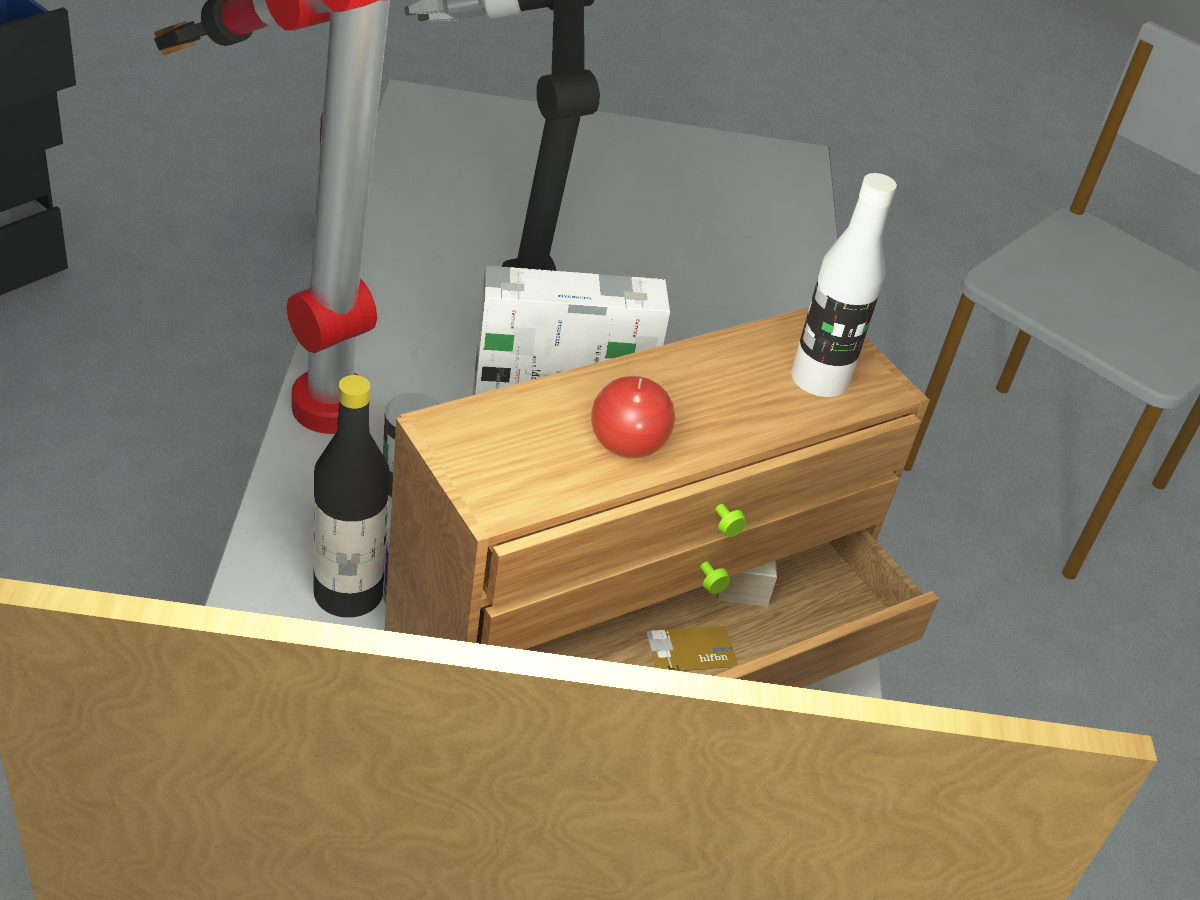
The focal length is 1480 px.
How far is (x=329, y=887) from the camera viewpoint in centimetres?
112.5

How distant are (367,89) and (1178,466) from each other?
2180 mm

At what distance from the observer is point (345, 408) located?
1.437 meters

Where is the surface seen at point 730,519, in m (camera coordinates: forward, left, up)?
(1.372, -0.121, -0.064)

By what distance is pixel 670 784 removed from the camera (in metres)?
1.008

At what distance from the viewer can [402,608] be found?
1490 mm

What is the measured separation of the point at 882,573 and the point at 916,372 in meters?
1.681

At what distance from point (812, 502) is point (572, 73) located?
1.947 ft

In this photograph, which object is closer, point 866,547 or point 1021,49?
point 866,547

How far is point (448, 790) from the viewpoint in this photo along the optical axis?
1.030 metres

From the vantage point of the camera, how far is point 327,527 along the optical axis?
1521 millimetres

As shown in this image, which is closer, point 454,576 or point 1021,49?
point 454,576

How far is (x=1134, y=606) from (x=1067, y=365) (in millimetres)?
715

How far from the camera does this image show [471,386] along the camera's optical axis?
1.916 metres

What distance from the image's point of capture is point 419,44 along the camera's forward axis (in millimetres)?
3959

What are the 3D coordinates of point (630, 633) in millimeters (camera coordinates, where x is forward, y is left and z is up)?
(1522, -31, -189)

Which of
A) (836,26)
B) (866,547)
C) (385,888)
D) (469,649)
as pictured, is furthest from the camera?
(836,26)
